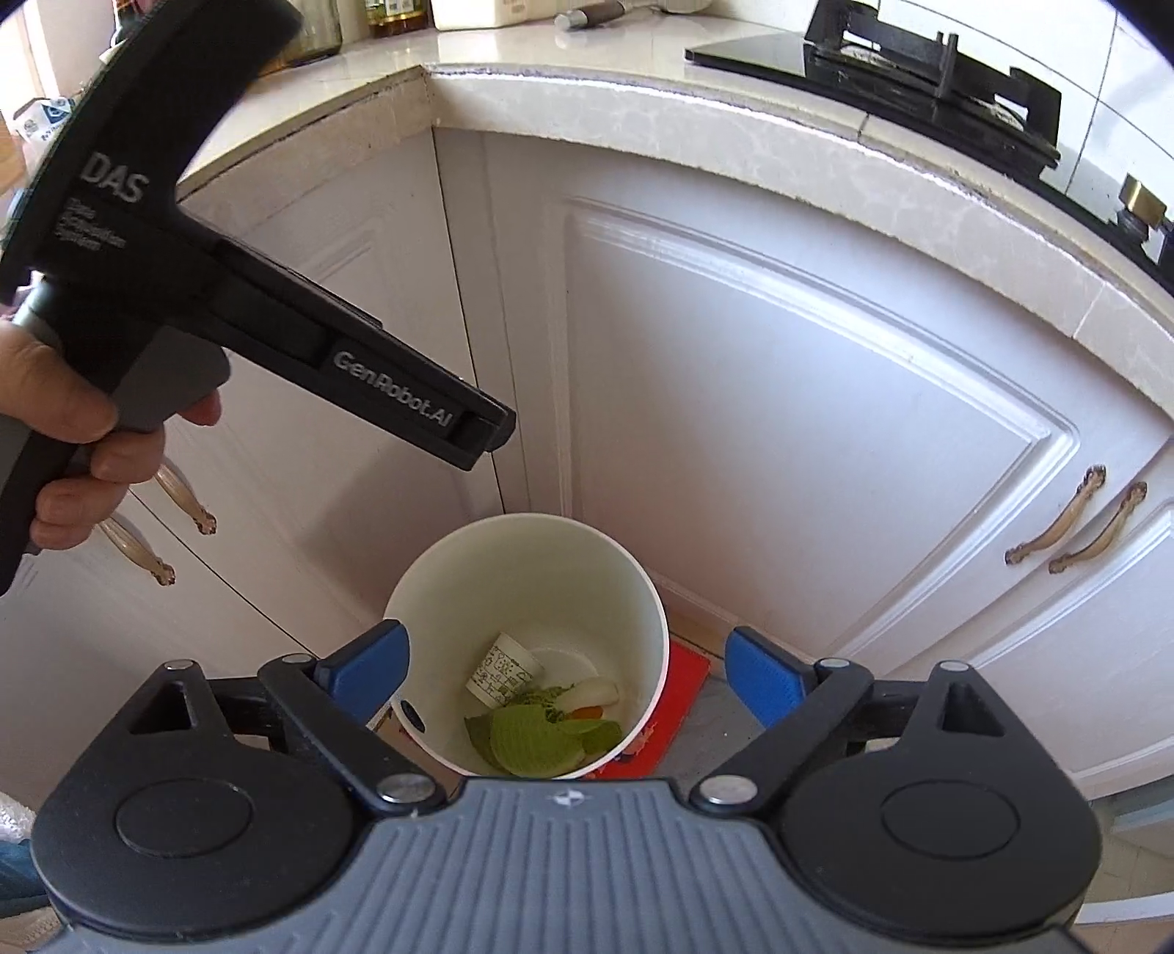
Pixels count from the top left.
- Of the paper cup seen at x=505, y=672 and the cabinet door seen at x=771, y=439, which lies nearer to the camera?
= cabinet door
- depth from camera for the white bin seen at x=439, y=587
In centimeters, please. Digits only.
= 52.2
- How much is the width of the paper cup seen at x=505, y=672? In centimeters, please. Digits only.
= 6.1
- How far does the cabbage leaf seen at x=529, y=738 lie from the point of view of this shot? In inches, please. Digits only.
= 23.5
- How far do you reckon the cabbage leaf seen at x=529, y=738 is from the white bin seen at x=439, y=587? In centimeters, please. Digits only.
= 22.0
